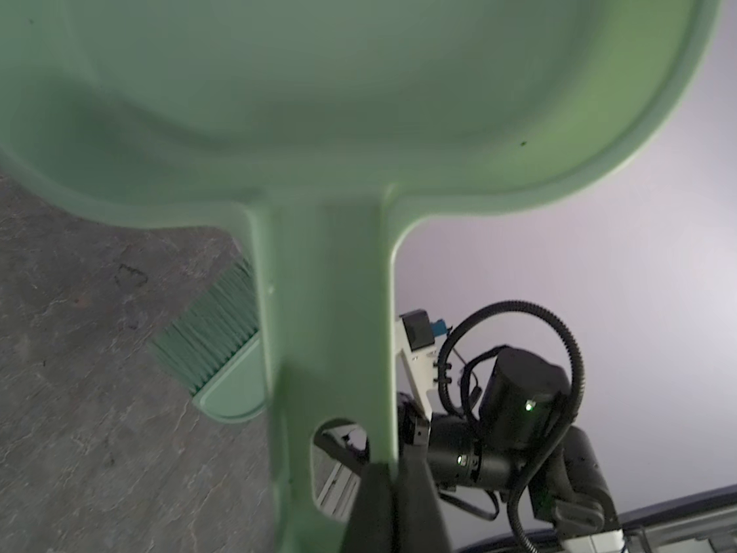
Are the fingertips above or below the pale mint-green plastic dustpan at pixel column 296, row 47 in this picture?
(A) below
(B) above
(A) below

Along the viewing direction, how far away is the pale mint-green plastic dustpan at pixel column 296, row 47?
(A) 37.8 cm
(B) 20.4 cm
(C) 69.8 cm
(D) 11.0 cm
(D) 11.0 cm

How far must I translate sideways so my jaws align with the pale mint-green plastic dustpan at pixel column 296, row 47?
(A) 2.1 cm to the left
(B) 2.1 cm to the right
(A) 2.1 cm to the left

